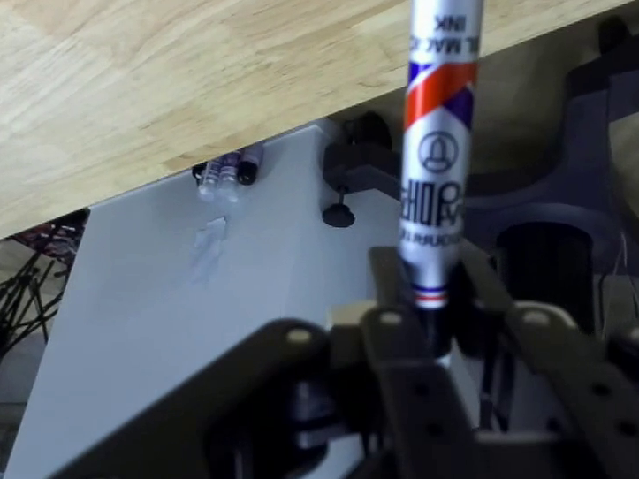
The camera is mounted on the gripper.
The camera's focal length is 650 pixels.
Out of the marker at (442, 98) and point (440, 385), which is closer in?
Point (440, 385) is the nearer one.
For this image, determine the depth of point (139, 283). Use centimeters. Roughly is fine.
192 centimeters from the camera.
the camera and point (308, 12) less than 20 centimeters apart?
no
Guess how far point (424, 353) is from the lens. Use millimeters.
It's 114 millimeters away.
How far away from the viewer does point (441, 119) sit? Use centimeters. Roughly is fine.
About 14 centimeters.
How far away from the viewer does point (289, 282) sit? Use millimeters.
Roughly 1510 millimeters.
